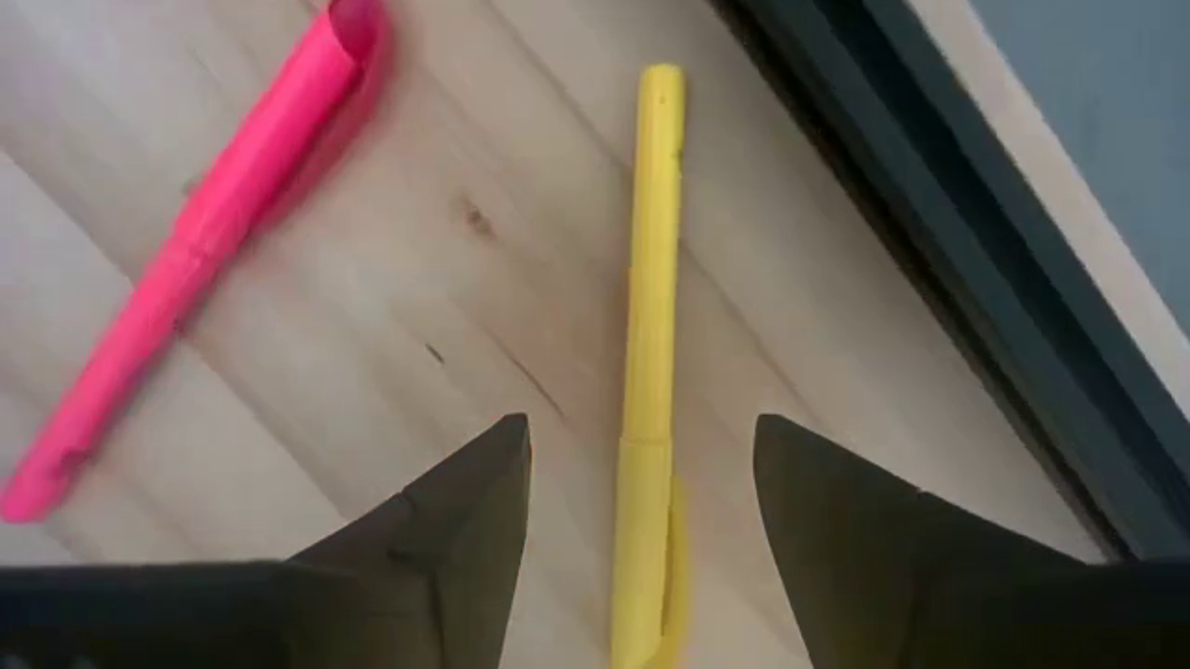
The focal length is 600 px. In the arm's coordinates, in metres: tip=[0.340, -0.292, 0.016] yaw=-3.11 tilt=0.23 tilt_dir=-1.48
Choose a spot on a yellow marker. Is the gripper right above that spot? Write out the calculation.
Yellow marker: pixel (647, 335)
Going straight down, the gripper lands at: (640, 416)
Gap right in the picture ~ 0.002 m
Gap up in the picture ~ 0.018 m
Picture right, in the arm's axes = (cos(yaw), sin(yaw)) = (cos(-3.11), sin(-3.11)) = (-1.000, -0.032)
Picture up, in the arm's axes = (-sin(yaw), cos(yaw)) = (0.032, -1.000)
Move = gap right * picture right + gap up * picture up = 0.002 * (-1.000, -0.032) + 0.018 * (0.032, -1.000) = (-0.001, -0.018) m
Goal = tip + move = (0.340, -0.292) + (-0.001, -0.018) = (0.339, -0.310) m
Length of the move = sqrt((-0.001)**2 + (-0.018)**2) = 0.018 m
Lined up (within 0.02 m)? 0.018 < 0.02, so yes
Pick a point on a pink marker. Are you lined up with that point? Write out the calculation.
Pink marker: pixel (207, 242)
Going straight down, the gripper lands at: (640, 416)
Gap right in the picture ~ -0.088 m
Gap up in the picture ~ 0.036 m
Picture right, in the arm's axes = (cos(yaw), sin(yaw)) = (cos(-3.11), sin(-3.11)) = (-1.000, -0.032)
Picture up, in the arm's axes = (-sin(yaw), cos(yaw)) = (0.032, -1.000)
Move = gap right * picture right + gap up * picture up = -0.088 * (-1.000, -0.032) + 0.036 * (0.032, -1.000) = (0.089, -0.033) m
Goal = tip + move = (0.340, -0.292) + (0.089, -0.033) = (0.429, -0.325) m
Length of the move = sqrt(0.089**2 + (-0.033)**2) = 0.095 m
Lined up (within 0.02 m)? 0.095 >= 0.02, so no
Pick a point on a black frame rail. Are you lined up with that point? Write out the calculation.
Black frame rail: pixel (967, 222)
Going straight down, the gripper lands at: (640, 416)
Gap right in the picture ~ 0.061 m
Gap up in the picture ~ 0.041 m
Picture right, in the arm's axes = (cos(yaw), sin(yaw)) = (cos(-3.11), sin(-3.11)) = (-1.000, -0.032)
Picture up, in the arm's axes = (-sin(yaw), cos(yaw)) = (0.032, -1.000)
Move = gap right * picture right + gap up * picture up = 0.061 * (-1.000, -0.032) + 0.041 * (0.032, -1.000) = (-0.060, -0.043) m
Goal = tip + move = (0.340, -0.292) + (-0.060, -0.043) = (0.280, -0.335) m
Length of the move = sqrt((-0.060)**2 + (-0.043)**2) = 0.074 m
Lined up (within 0.02 m)? 0.074 >= 0.02, so no
